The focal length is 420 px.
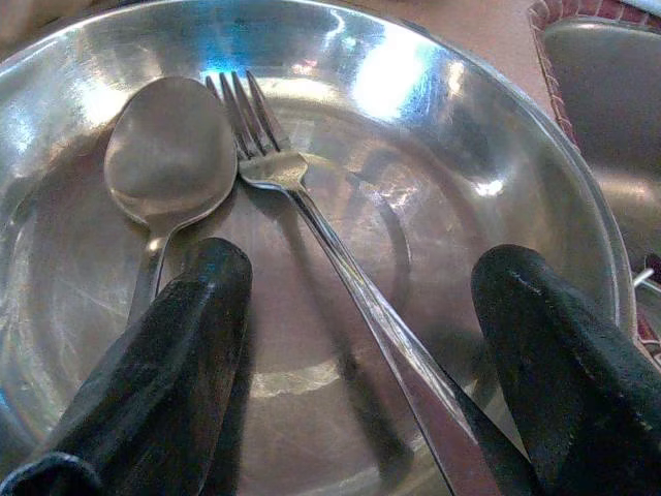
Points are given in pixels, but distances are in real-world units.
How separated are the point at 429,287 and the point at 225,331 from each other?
0.224ft

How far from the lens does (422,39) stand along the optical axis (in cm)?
14.5

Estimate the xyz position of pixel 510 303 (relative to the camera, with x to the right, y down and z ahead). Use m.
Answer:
(0.036, 0.011, 0.084)

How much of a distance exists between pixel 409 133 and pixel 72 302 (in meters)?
0.12

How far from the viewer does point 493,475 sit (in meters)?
0.07

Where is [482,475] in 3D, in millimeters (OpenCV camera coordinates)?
(24, 37, 67)

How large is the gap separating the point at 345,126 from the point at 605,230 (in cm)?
9.1

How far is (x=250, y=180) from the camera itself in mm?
132

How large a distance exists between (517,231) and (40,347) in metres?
0.14

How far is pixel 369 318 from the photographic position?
0.10 m

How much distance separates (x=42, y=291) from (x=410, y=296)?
0.327ft

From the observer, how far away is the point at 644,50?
11.99 inches

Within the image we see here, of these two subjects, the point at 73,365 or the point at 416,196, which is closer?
the point at 73,365

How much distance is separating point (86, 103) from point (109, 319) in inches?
2.77

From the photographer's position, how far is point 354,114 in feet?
0.51

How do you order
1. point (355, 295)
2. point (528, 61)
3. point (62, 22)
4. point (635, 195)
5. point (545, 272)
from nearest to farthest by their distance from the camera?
point (545, 272)
point (355, 295)
point (62, 22)
point (528, 61)
point (635, 195)

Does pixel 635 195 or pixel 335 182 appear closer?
pixel 335 182

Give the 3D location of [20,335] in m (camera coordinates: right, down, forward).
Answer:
(-0.075, 0.021, 0.099)

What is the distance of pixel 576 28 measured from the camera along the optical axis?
10.88 inches

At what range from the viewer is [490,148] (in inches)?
5.58

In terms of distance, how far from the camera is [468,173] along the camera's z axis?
0.14 meters

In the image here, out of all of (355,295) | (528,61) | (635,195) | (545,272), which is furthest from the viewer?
(635,195)
